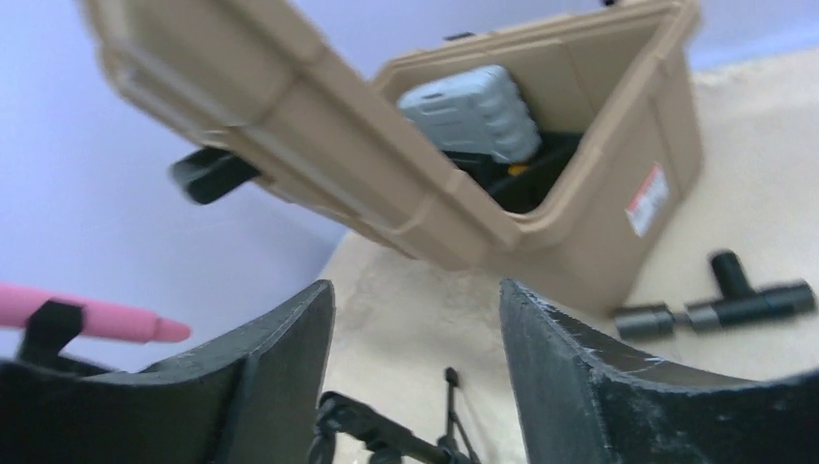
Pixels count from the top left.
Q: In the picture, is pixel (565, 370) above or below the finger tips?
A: below
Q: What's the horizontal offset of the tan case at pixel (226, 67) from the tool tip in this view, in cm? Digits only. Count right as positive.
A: -6.6
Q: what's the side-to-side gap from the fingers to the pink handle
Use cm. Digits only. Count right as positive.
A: -26.3
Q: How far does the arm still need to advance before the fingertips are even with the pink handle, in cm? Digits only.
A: 11.5
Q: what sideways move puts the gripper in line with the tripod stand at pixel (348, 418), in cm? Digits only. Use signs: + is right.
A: -3.8
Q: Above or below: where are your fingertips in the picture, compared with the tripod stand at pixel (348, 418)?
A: above
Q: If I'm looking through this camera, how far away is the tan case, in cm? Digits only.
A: 14.8
